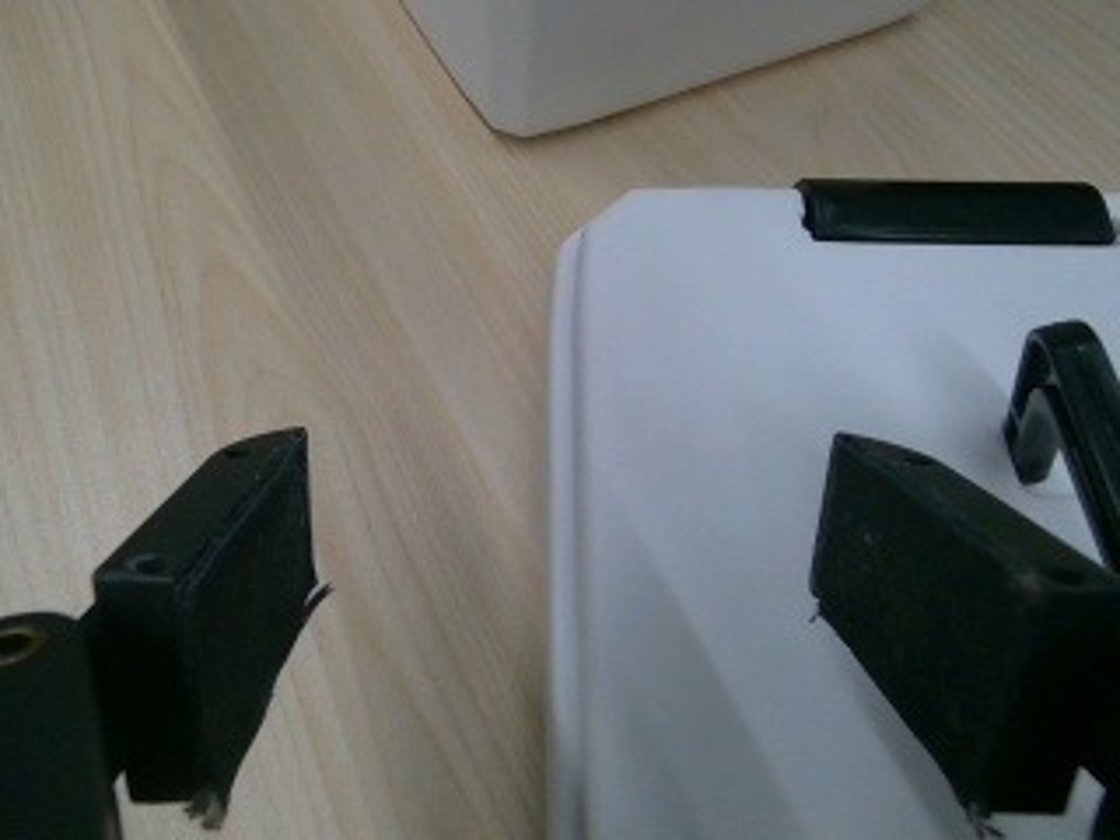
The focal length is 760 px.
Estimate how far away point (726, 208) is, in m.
0.173
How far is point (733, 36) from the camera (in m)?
0.212
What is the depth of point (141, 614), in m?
0.065
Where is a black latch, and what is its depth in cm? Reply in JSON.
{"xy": [957, 211], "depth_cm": 17.0}
